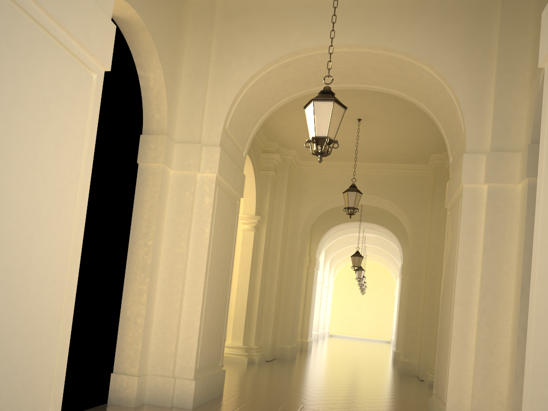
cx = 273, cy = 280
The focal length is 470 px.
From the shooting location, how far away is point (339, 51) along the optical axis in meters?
7.20

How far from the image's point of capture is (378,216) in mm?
19546

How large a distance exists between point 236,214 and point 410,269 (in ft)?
26.6

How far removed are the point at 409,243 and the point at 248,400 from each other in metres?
10.1

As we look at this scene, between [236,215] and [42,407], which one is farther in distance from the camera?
[236,215]

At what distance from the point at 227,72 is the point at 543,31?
4957 millimetres

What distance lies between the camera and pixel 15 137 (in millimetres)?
3257

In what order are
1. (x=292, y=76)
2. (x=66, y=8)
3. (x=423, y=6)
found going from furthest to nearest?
(x=292, y=76)
(x=423, y=6)
(x=66, y=8)

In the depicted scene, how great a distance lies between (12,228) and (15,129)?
68cm

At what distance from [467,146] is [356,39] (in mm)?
2305

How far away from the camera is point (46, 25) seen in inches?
136

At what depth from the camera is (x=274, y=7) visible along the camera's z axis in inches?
286

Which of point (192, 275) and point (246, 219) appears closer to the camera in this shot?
point (192, 275)

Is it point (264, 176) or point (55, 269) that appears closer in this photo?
point (55, 269)

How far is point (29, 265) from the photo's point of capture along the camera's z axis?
3.49 metres

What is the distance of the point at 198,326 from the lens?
23.2 feet

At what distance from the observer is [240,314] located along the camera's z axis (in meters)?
13.6

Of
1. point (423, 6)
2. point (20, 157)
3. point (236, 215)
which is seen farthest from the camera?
point (236, 215)

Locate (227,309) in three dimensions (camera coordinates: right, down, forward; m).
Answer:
(-0.84, 0.52, 8.36)

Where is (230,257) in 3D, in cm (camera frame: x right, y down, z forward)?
(-77, -40, 829)

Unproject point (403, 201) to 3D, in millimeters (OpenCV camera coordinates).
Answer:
(4145, -2516, 14968)

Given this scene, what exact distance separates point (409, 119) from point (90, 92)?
9.32 meters

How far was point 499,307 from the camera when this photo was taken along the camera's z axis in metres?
6.16
